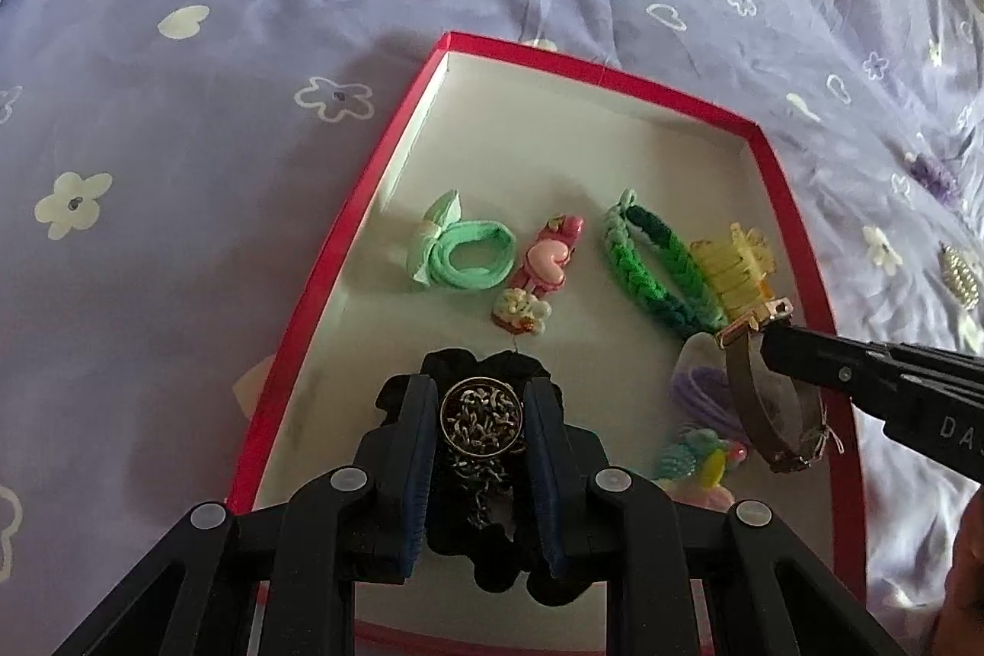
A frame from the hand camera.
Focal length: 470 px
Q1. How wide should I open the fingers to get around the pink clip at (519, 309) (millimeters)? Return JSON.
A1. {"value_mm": 19}

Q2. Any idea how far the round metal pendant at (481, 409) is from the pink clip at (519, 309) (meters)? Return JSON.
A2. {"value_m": 0.056}

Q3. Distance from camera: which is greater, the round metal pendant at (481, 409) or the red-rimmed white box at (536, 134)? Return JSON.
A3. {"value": "red-rimmed white box"}

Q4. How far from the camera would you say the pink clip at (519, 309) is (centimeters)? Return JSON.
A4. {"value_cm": 17.2}

